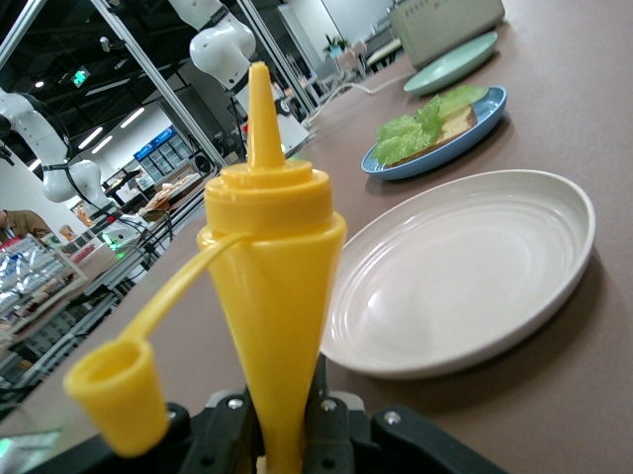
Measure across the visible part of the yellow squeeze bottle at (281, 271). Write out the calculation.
Real size ~ 3.1 cm
Edge pixels: (216, 259), (332, 281)
Size in pixels = sqrt((332 - 216)**2 + (281 - 259)**2) = 118 px
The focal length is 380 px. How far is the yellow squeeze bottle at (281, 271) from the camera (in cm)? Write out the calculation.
Distance = focal length * real size / size in pixels = 380 * 3.1 / 118 = 10.0 cm
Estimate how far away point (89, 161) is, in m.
1.62
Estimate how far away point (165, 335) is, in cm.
49.9
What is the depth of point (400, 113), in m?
0.77
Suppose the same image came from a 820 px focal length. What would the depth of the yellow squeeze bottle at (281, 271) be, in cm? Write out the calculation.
Distance = focal length * real size / size in pixels = 820 * 3.1 / 118 = 21.5 cm
